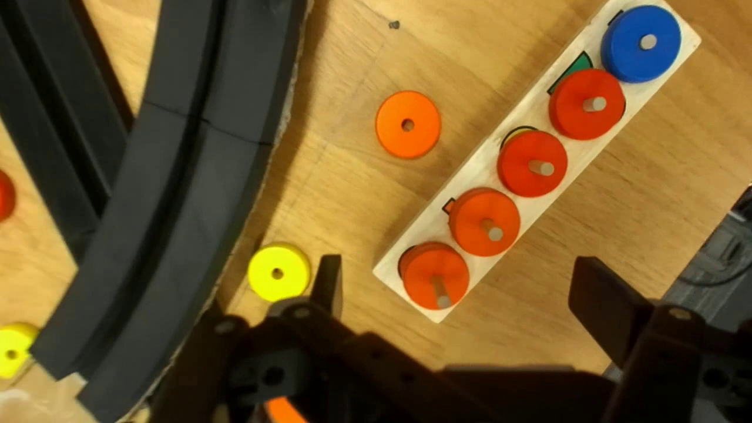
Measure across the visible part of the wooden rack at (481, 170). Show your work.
Actual size ≈ 5.3 cm
Edge pixels: (502, 121), (570, 184)
Apparent size = √((570 - 502)² + (184 - 121)²) = 93 px
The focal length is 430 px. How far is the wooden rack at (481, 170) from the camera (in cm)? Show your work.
Depth = focal length · actual size / apparent size = 430 · 5.3 / 93 = 24.5 cm
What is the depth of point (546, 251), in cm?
26.6
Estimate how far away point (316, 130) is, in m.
0.253
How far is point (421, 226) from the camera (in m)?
0.252
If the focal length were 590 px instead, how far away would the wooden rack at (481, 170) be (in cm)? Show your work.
Depth = focal length · actual size / apparent size = 590 · 5.3 / 93 = 33.6 cm
